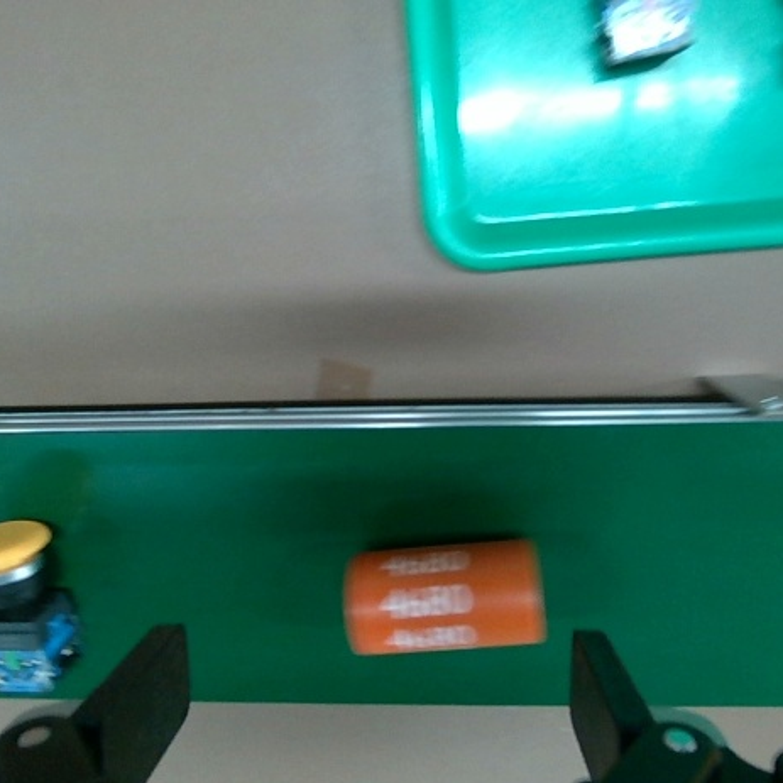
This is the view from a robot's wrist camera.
Q: Planning a pinch grasp on the orange cylinder: how wide is it?
A: 45 mm
Q: Along its longest axis, how long is the orange cylinder?
A: 84 mm
